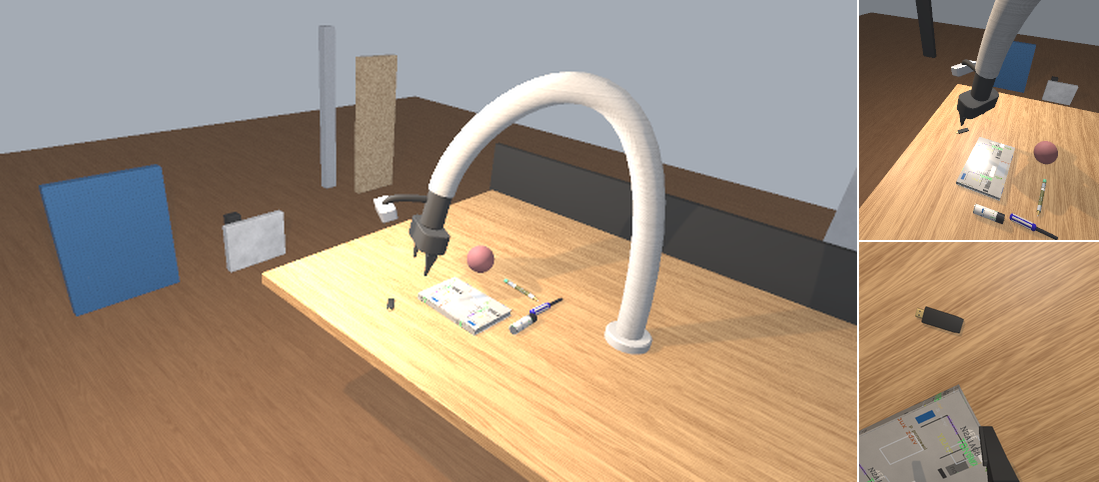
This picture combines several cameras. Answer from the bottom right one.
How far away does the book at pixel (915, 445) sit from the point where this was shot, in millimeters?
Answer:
212 mm.
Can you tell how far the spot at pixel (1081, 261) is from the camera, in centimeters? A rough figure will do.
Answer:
20 cm.
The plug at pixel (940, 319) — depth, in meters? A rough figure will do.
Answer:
0.19 m.
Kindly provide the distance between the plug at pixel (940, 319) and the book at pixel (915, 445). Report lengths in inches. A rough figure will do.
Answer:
5 in.
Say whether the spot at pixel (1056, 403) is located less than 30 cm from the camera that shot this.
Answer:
Yes.
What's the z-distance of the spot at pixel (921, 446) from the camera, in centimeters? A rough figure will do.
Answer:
21 cm.
